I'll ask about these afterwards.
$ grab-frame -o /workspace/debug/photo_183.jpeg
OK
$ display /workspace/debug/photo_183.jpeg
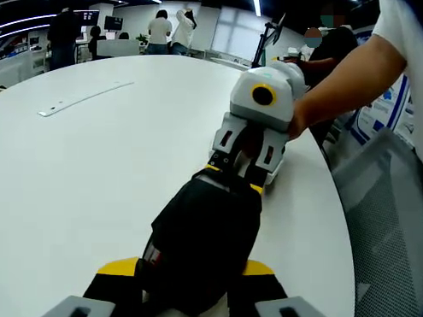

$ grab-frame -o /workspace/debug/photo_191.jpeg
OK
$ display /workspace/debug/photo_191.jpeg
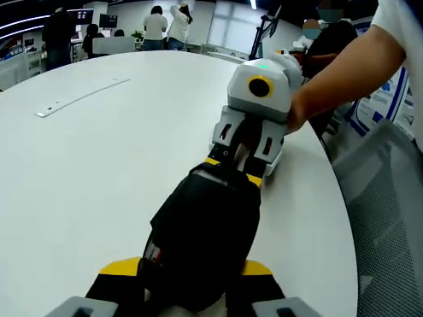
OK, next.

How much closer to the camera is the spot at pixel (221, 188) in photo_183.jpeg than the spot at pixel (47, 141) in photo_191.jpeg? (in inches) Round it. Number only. 4
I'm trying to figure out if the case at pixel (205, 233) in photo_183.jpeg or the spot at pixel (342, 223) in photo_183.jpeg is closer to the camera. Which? case at pixel (205, 233) in photo_183.jpeg
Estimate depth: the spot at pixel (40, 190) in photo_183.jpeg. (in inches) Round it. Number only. 5
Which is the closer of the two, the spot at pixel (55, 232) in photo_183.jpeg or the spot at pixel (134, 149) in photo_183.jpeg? spot at pixel (55, 232) in photo_183.jpeg
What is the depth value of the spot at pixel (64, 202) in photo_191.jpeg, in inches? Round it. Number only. 5
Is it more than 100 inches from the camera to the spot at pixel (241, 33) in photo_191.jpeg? yep
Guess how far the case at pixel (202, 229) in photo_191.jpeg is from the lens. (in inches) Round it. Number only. 3
